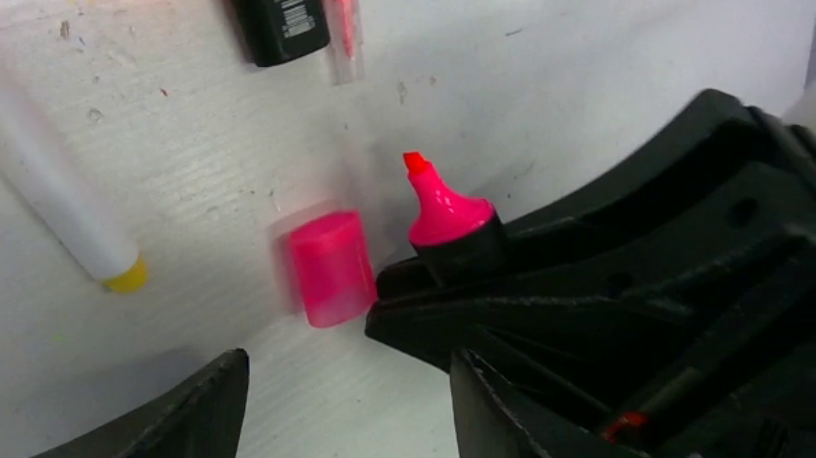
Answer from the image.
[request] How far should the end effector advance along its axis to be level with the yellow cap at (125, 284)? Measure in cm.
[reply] approximately 0.5 cm
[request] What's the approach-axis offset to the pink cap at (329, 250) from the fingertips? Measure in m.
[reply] approximately 0.032 m
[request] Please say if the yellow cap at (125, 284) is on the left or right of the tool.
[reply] left
